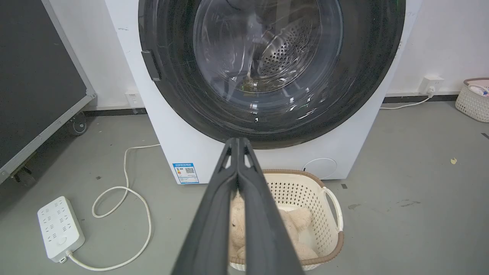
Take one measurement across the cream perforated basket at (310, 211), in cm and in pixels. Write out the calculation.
Real span ≈ 23.2 cm
Endpoints: (293, 170), (330, 259)
Span in pixels = √((330 - 293)² + (259 - 170)²) = 96 px
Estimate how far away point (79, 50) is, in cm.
90.6
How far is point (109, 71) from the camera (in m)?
0.983
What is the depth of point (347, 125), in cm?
50.8
